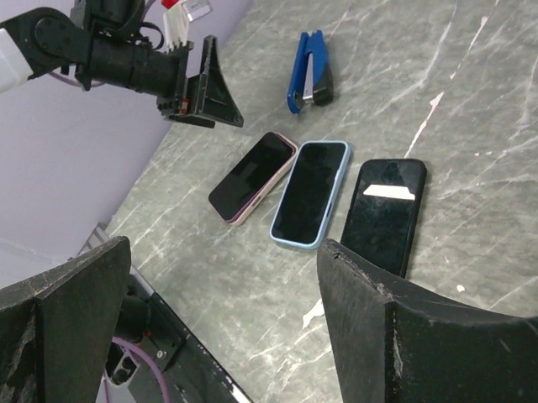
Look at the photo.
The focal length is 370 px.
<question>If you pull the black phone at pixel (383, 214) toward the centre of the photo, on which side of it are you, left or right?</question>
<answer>left</answer>
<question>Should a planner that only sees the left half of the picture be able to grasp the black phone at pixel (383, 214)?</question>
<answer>no</answer>
